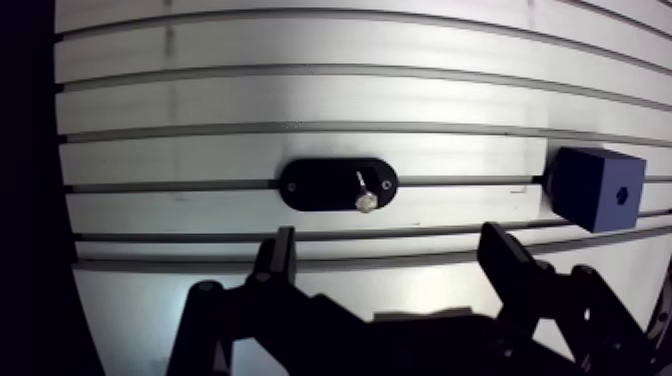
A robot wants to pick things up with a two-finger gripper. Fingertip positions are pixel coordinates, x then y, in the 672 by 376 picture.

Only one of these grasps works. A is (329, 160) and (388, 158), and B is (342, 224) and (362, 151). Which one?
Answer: B

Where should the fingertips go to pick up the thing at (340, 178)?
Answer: [[348, 153], [350, 227]]

